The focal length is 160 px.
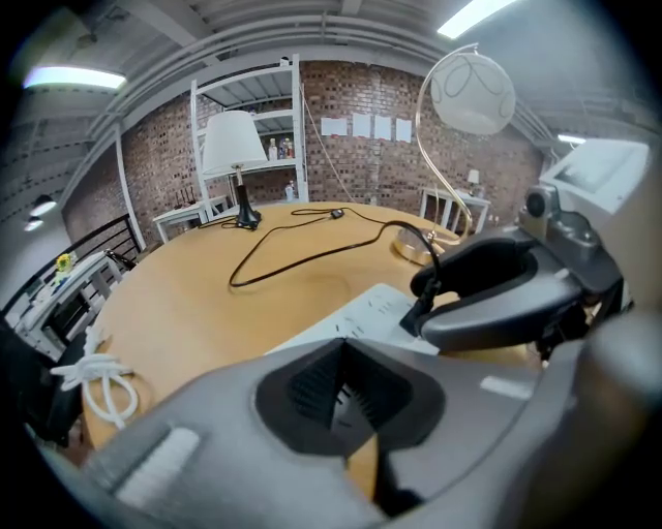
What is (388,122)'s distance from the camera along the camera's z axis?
4.505 feet

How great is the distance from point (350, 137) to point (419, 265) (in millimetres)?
1840

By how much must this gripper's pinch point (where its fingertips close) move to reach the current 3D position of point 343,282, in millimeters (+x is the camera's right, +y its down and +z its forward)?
(4, -24, 99)

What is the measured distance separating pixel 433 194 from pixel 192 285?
2.238 metres

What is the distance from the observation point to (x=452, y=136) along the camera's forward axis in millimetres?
1446

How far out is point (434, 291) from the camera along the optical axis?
0.296ft

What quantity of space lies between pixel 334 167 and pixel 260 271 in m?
1.766

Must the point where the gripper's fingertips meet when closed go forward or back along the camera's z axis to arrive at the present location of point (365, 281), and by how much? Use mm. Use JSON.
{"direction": "forward", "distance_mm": 100}

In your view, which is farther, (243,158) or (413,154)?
(413,154)

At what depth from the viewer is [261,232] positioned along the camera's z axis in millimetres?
395

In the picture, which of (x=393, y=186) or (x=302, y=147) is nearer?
(x=302, y=147)

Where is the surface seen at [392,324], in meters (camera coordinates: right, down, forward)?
(0.047, 0.052, 0.117)

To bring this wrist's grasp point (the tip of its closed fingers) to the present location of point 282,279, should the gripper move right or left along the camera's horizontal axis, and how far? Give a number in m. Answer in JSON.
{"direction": "left", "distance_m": 0.083}

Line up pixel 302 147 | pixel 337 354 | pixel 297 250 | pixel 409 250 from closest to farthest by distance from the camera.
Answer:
pixel 337 354, pixel 409 250, pixel 297 250, pixel 302 147

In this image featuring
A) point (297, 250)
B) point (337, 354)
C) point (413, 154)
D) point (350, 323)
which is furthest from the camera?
point (413, 154)

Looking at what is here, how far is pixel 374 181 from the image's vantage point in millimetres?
1740

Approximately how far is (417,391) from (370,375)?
3.5cm

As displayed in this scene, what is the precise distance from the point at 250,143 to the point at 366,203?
171.7cm

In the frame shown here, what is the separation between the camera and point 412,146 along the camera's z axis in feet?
5.009

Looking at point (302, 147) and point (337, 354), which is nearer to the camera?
point (337, 354)

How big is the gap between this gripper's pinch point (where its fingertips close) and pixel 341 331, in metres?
0.017

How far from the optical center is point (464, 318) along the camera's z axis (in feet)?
0.207

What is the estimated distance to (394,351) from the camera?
0.246 feet

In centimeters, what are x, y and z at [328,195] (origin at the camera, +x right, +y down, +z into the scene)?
(-7.8, -78.7, 176.9)

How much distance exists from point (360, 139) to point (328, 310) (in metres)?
1.958

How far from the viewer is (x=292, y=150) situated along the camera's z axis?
1127mm

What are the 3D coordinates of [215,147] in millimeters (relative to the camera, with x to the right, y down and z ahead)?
(-312, -299, 290)
